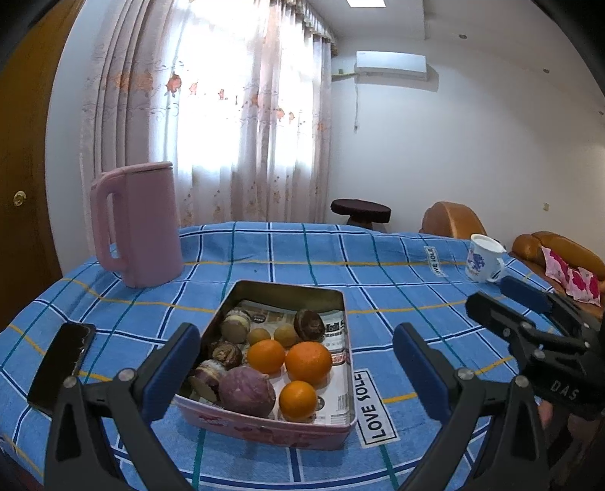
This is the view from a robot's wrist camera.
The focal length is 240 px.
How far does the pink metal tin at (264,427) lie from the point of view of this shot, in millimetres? 128 mm.
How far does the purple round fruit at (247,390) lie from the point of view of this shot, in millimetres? 149 mm.
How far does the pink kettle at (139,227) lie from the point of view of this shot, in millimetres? 316 mm.
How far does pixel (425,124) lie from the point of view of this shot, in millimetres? 2051 mm.
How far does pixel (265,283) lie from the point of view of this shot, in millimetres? 312 mm.
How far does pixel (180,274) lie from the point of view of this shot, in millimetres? 402 mm.
